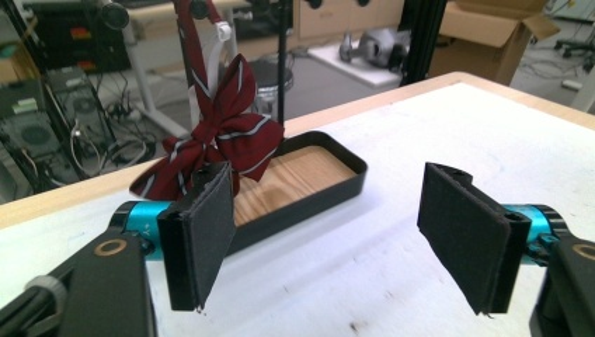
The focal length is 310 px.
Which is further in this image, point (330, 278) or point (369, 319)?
point (330, 278)

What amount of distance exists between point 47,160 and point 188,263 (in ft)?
4.763

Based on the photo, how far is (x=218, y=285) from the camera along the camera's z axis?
243mm

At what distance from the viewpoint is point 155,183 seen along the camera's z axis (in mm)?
209

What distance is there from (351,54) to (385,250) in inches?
99.36

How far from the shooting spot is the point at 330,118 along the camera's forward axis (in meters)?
0.498

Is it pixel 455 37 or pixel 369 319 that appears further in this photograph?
pixel 455 37

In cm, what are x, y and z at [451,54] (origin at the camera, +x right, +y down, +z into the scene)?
(101.1, -75.6, 199.6)

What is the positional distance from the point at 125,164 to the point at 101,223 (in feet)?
4.077

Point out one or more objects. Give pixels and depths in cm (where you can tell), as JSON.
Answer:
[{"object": "wooden floor", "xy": [302, 169], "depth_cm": 34.8}, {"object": "thin black stand", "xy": [281, 63]}, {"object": "dark red striped bow tie", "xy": [222, 132]}]

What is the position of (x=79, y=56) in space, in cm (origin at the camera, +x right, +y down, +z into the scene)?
(-153.5, -78.6, 212.3)

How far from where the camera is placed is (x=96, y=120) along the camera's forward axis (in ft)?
4.484

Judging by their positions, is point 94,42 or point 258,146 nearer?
point 258,146

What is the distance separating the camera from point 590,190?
0.342 metres

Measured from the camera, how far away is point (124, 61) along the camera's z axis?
228.8cm

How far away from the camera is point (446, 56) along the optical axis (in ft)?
6.645

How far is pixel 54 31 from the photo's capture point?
78.12 inches

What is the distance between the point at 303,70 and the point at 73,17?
5.344ft
